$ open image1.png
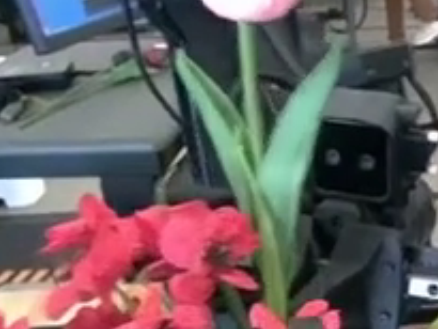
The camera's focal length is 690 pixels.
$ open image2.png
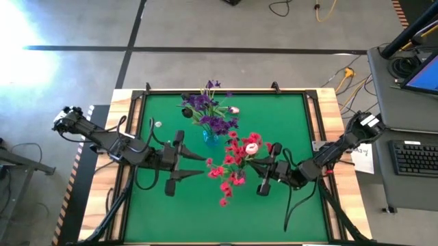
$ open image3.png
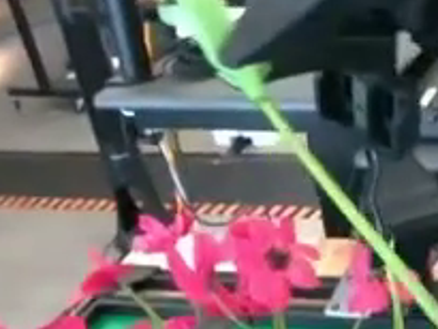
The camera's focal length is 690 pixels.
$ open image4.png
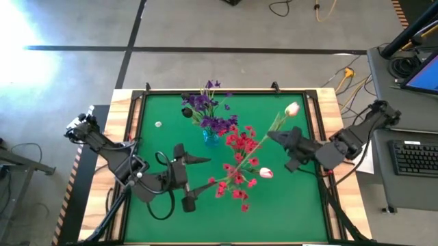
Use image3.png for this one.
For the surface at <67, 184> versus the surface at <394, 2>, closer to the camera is the surface at <394, 2>.
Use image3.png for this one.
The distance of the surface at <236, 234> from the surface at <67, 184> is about 3289 mm.
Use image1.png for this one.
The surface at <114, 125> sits 1012 mm from the camera.
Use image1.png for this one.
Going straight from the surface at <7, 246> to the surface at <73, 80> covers 1870 mm.
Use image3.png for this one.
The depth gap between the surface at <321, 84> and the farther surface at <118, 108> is 760 mm.
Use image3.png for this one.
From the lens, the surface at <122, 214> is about 2880 mm away.
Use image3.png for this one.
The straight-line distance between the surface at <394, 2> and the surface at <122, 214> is 2630 mm.
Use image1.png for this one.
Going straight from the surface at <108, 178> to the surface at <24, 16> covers 225 mm.
